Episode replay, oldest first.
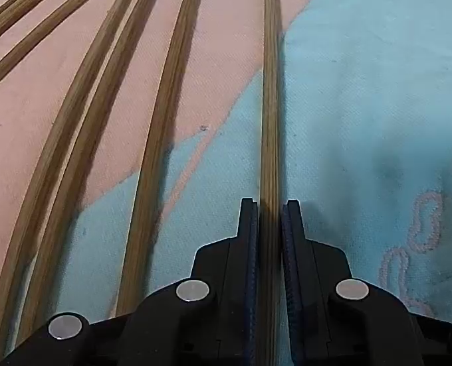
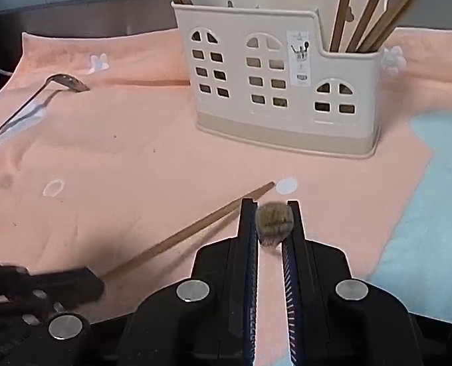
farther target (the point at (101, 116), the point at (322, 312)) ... the point at (101, 116)
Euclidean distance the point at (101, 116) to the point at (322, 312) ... 46.4cm
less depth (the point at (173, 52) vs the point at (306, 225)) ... the point at (306, 225)
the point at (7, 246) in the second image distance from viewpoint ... 34.6cm
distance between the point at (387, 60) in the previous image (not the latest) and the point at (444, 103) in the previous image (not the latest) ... 3.2cm
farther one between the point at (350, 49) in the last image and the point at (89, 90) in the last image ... the point at (89, 90) in the last image
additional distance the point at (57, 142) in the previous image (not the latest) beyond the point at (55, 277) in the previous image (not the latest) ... 2.5cm
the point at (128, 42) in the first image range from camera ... 18.6cm
